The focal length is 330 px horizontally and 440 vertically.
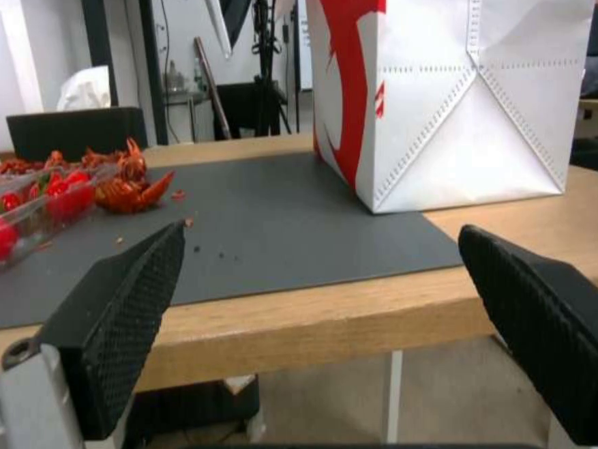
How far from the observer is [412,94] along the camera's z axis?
28.1cm

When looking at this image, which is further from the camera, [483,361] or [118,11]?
[483,361]

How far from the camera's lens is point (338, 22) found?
0.325 metres

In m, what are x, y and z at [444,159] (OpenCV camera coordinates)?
(0.131, -0.044, 0.299)

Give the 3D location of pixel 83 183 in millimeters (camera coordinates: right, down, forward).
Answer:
(-226, -32, 341)

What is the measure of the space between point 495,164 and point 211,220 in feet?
0.892

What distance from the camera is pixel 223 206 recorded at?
36.4cm

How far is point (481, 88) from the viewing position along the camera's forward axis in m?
0.290

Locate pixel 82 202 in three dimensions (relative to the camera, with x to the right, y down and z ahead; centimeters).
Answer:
(-23.3, -1.8, 34.9)

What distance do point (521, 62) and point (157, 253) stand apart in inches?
12.71

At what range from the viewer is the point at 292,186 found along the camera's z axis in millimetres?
406

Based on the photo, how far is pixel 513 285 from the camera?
9.3 cm

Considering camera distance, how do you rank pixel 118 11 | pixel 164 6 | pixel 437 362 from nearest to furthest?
pixel 118 11 < pixel 437 362 < pixel 164 6

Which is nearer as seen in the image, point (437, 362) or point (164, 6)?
point (437, 362)

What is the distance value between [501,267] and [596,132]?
1.306 metres

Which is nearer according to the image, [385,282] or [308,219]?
[385,282]

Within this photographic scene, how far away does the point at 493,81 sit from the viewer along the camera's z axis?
0.952ft

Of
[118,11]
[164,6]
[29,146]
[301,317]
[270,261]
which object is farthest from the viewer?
[164,6]

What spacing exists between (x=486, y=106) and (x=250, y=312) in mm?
248

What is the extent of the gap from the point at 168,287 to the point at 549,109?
34.2cm

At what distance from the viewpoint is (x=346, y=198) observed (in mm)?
353

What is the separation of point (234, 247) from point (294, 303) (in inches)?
3.55

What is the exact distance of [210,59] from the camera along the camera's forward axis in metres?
2.673
